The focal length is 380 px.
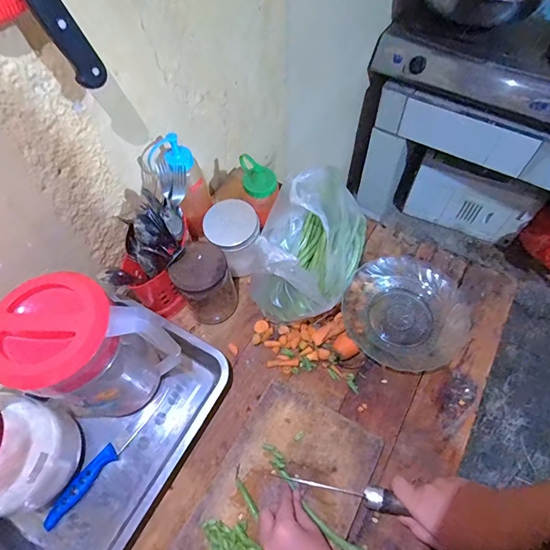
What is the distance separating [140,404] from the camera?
563 millimetres

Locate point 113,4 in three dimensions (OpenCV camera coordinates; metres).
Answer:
(-0.186, -0.311, 0.432)

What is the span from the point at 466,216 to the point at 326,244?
1159 mm

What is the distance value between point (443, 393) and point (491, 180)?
3.591ft

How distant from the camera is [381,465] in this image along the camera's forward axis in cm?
50.6

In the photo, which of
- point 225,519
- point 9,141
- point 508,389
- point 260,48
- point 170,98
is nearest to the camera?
point 9,141

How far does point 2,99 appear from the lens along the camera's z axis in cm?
37.8

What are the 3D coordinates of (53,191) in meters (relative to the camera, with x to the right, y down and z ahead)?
(-0.279, -0.104, 0.471)

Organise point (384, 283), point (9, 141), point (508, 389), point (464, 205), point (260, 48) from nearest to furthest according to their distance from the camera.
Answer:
point (9, 141) → point (384, 283) → point (260, 48) → point (508, 389) → point (464, 205)

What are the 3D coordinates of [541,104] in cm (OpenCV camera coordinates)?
(72.5, -46.4, 101.9)

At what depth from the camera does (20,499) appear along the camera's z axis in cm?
45.0

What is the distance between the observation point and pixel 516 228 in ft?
4.838

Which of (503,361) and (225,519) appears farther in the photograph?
(503,361)

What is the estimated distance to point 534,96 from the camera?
1.023 m

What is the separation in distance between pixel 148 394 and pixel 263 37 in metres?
0.655

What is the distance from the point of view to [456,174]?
1404 mm

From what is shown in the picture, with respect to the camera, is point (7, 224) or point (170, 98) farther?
point (170, 98)

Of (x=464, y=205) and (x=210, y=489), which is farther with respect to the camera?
(x=464, y=205)

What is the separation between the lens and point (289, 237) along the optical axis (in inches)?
25.20

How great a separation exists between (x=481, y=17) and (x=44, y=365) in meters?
1.231

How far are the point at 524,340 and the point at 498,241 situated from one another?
16.62 inches

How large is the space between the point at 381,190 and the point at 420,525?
4.396 feet

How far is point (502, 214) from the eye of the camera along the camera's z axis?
57.39 inches
